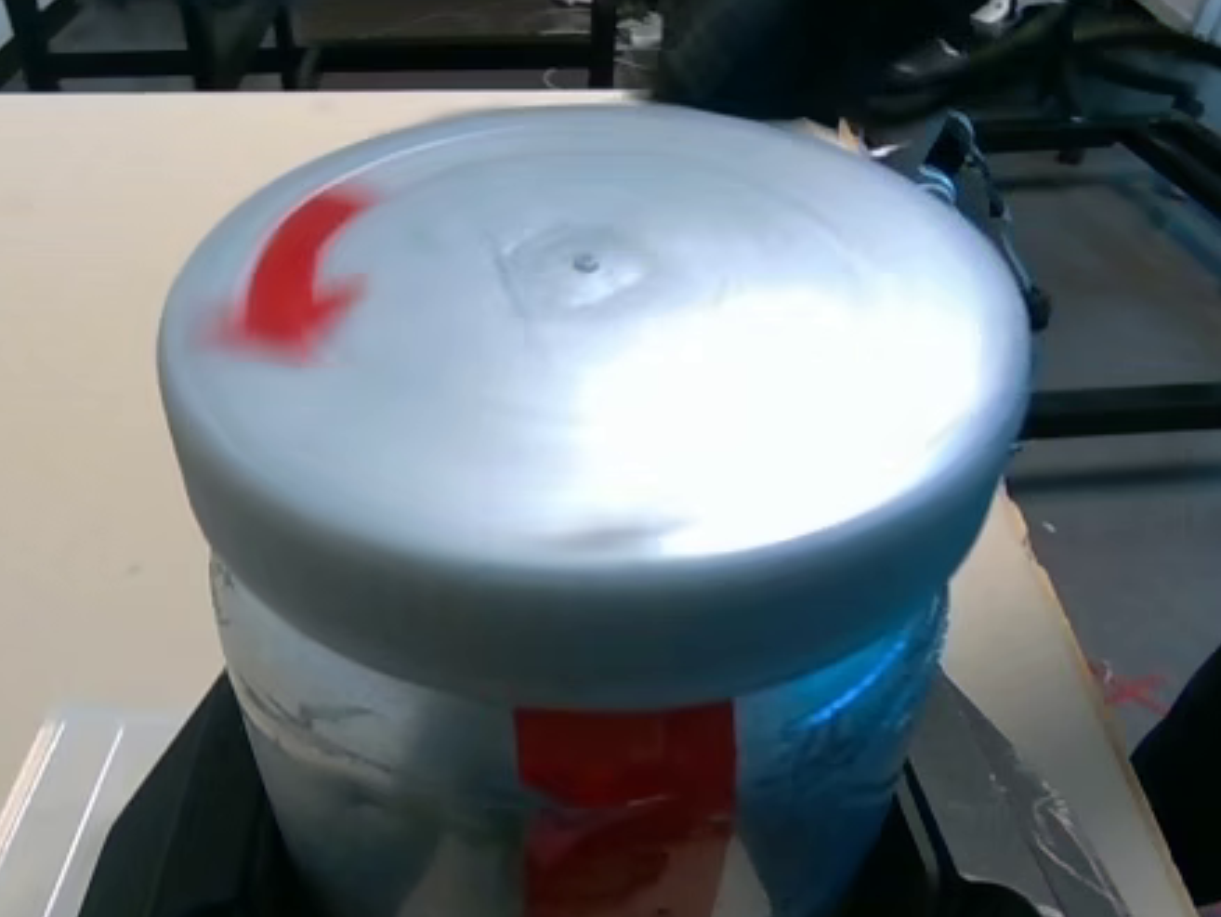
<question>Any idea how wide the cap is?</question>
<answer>50 millimeters</answer>
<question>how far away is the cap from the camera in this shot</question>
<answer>61 millimeters</answer>
